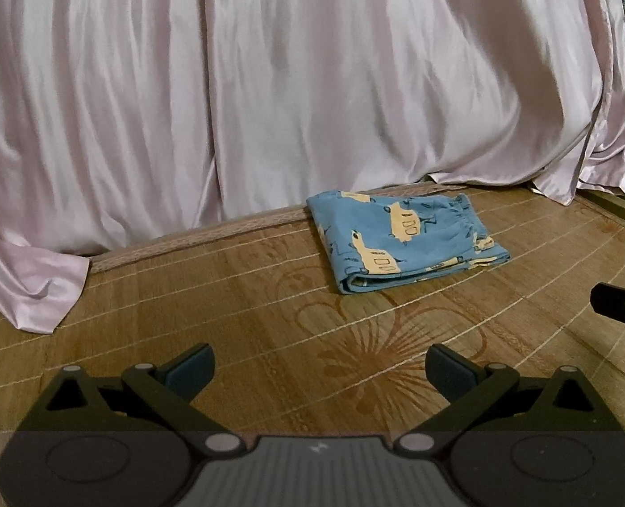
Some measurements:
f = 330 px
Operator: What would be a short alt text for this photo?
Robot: Folded blue printed cloth near pale pink drapery
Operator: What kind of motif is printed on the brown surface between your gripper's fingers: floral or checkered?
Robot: Floral
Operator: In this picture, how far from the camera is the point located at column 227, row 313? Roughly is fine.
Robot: Looks like 300mm.
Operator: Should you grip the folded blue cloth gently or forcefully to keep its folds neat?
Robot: Gently
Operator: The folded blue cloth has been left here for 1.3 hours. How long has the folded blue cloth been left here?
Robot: It has been left here for 1.3 hours.
